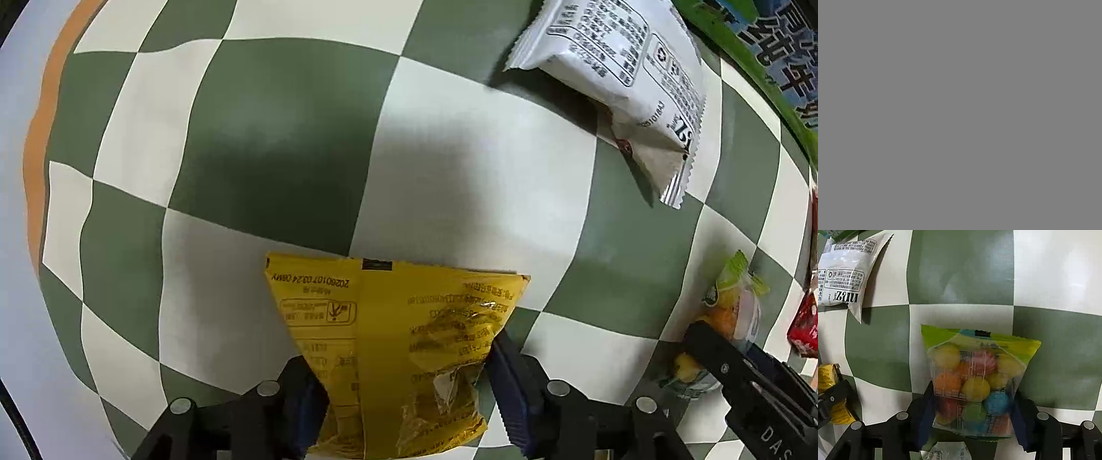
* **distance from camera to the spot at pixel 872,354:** 13 cm
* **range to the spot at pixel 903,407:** 13 cm
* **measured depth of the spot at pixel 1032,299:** 9 cm
